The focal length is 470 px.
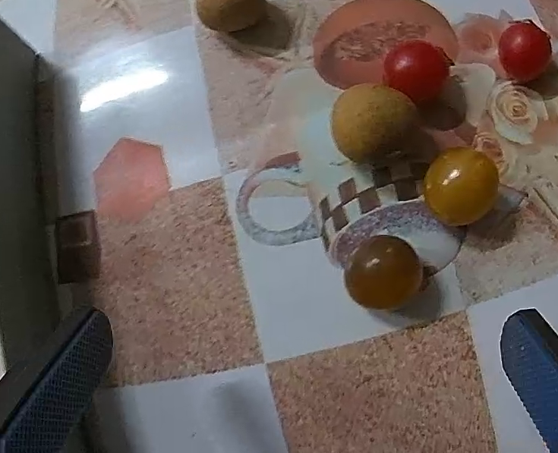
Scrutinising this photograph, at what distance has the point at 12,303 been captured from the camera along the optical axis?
13.1 cm

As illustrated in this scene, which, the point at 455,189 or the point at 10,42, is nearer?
the point at 455,189

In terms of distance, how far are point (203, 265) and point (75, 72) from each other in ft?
0.33

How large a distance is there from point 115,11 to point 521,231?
0.18 m

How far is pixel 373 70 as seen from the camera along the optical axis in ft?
0.51

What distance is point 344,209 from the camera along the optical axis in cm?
15.0

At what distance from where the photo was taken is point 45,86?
177 mm

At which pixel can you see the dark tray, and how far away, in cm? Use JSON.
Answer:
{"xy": [14, 143], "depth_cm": 15.3}

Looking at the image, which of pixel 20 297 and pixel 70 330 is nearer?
pixel 70 330

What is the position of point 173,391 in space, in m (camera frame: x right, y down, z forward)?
(-0.036, 0.056, 0.150)

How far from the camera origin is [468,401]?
13.5 cm

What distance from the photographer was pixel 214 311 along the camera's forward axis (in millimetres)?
152

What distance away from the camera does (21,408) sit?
0.07m

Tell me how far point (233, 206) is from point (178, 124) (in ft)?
0.12

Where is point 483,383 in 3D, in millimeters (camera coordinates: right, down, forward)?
(64, 52, 135)

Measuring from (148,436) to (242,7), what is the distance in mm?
153

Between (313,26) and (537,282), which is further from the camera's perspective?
(313,26)

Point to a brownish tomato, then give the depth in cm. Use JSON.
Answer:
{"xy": [384, 271], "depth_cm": 12.8}

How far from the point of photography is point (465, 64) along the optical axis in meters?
0.15
